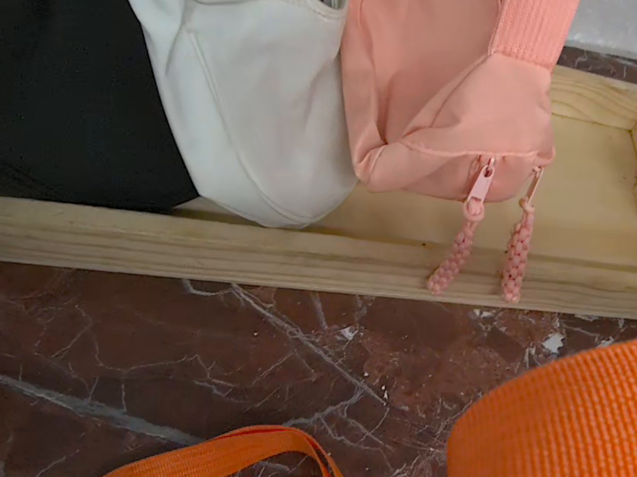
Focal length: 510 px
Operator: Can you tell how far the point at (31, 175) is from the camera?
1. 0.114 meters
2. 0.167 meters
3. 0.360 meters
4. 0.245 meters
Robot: 3
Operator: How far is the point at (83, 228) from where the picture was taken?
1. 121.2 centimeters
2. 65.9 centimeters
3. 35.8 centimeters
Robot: 3
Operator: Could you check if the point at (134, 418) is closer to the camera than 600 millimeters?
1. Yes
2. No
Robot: 1
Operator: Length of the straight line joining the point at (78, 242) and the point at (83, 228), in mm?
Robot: 17 millimeters
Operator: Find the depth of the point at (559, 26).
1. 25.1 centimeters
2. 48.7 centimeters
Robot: 1
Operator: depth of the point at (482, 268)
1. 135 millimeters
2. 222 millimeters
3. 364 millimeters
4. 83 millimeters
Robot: 3
